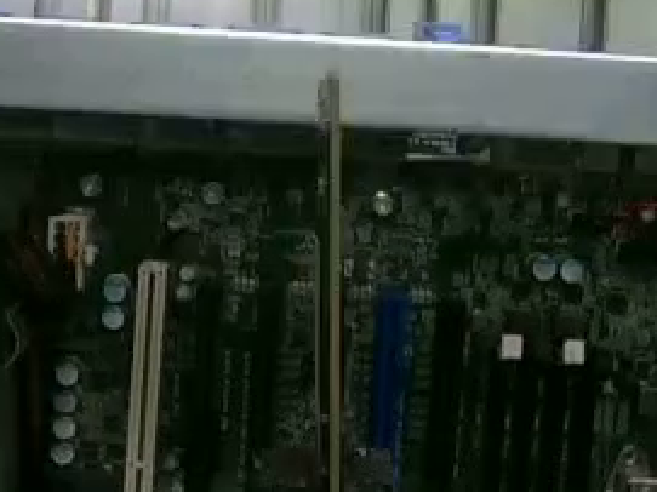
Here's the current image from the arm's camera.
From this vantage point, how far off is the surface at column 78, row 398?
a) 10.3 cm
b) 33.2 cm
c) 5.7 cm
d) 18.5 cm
b) 33.2 cm
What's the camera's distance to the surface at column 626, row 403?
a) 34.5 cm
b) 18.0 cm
a) 34.5 cm
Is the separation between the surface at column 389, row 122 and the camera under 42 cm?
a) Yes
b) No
a) Yes
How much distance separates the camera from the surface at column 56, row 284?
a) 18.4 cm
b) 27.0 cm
b) 27.0 cm
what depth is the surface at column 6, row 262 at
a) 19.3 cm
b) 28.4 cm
b) 28.4 cm
